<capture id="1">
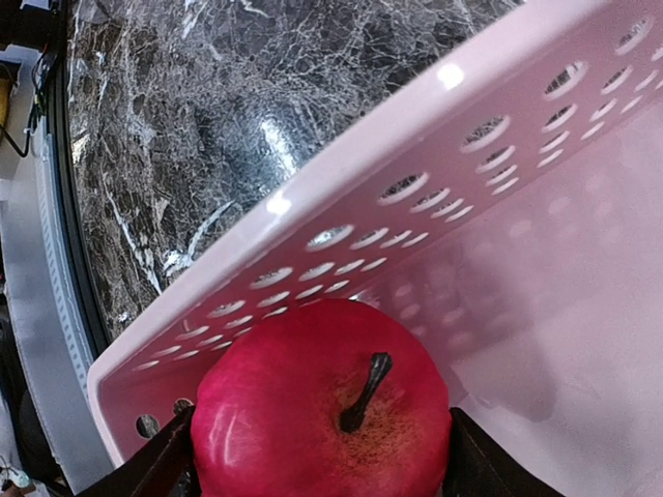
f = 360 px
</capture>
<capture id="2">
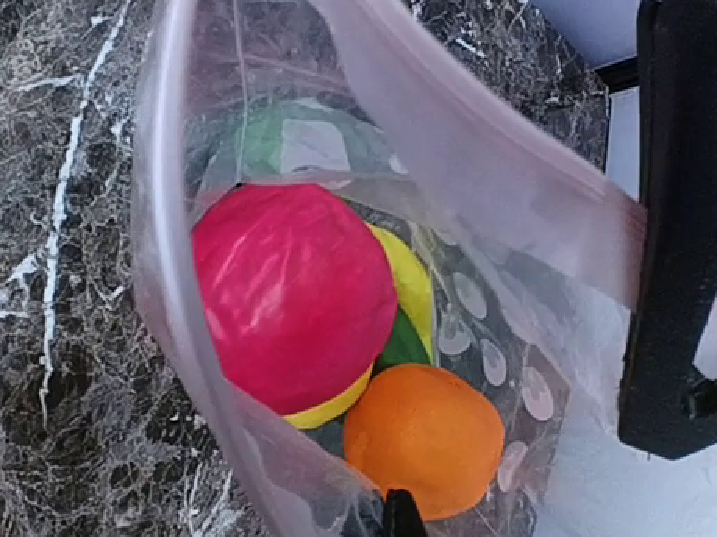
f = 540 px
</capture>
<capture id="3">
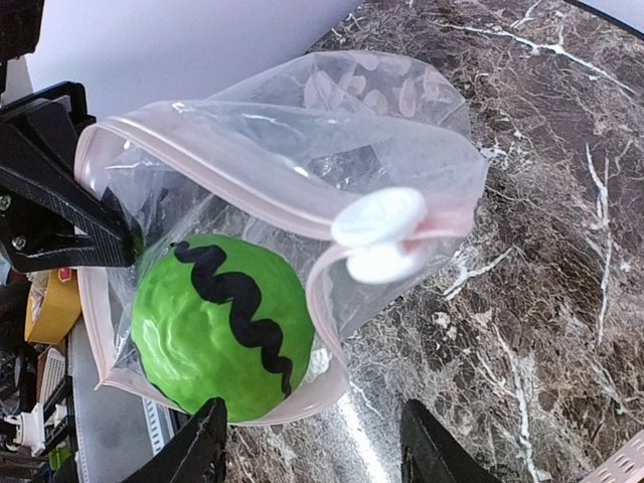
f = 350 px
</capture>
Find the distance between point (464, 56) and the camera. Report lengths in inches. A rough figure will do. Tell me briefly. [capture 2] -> Point (464, 56) has a depth from the camera of 18 in.
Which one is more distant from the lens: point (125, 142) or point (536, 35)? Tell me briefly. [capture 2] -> From the camera's viewpoint, the farther of point (125, 142) and point (536, 35) is point (536, 35).
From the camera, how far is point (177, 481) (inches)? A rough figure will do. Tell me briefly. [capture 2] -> In camera coordinates, point (177, 481) has a depth of 12 in.
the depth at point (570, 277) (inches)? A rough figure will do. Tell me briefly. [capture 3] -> The distance from the camera to point (570, 277) is 8 in.
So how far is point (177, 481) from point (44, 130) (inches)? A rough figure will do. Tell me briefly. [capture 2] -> The real-world distance between point (177, 481) and point (44, 130) is approximately 9 in.
